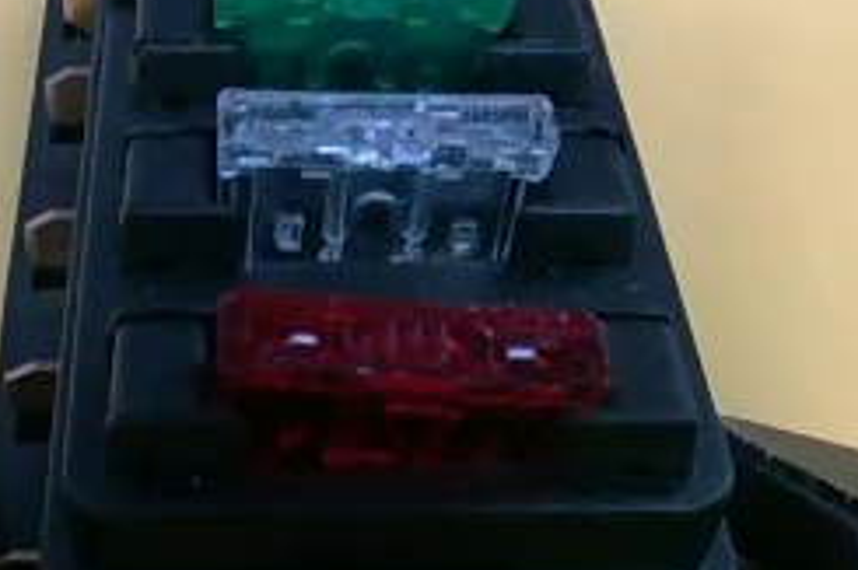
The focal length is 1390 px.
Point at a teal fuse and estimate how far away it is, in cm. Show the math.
Pixel: (323, 15)
Edge pixels: (213, 15), (504, 23)
Apparent size = √((504 − 213)² + (23 − 15)²) = 291 px
Physical size ≈ 2.1 cm
Distance from the camera = focal length × physical size ÷ apparent size = 1390 × 2.1 ÷ 291 = 10.0 cm
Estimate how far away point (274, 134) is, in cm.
8.6
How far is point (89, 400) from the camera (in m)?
0.079
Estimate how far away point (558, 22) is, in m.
0.106
